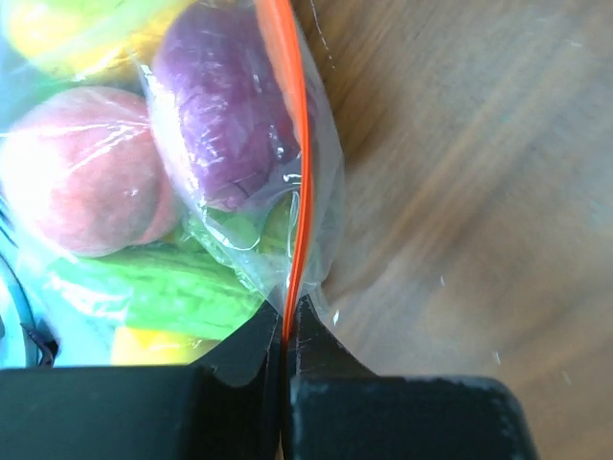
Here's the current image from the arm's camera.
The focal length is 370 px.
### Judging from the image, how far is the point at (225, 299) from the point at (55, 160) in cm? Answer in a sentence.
That's roughly 9.3 centimetres.

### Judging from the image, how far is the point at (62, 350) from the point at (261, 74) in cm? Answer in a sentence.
That's roughly 36.9 centimetres.

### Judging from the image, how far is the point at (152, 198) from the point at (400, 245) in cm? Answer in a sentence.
That's roughly 12.6 centimetres.

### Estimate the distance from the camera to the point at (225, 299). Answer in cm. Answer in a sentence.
It's about 17.7 centimetres away.

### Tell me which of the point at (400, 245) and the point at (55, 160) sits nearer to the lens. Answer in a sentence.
I'd say the point at (55, 160).

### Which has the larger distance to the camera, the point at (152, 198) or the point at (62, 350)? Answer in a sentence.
The more distant is the point at (62, 350).

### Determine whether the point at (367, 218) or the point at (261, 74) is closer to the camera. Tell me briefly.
The point at (261, 74), it seems.

